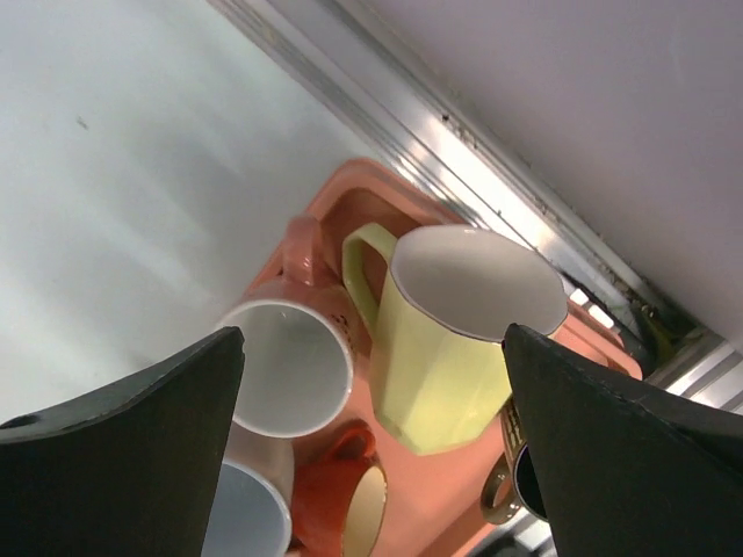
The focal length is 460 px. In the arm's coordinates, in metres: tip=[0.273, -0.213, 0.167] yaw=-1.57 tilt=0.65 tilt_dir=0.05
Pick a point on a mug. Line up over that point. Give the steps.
Mug: pixel (460, 283)
Spot straight below the gripper: (380, 283)
Gap right in the picture ≈ 0.038 m
Gap up in the picture ≈ -0.001 m
Picture right, in the arm's axes = (cos(yaw), sin(yaw)) = (cos(-1.57), sin(-1.57)) = (0.001, -1.000)
Picture up, in the arm's axes = (-sin(yaw), cos(yaw)) = (1.000, 0.001)
Move = gap right × picture right + gap up × picture up = 0.038 × (0.001, -1.000) + (-0.001) × (1.000, 0.001) = (-0.001, -0.038) m
Target = tip + move = (0.273, -0.213) + (-0.001, -0.038) = (0.272, -0.251) m
Length of the move = √((-0.001)² + (-0.038)²) = 0.038 m
Lined up to begin with (within 0.02 m)? 0.038 ≥ 0.02, so no
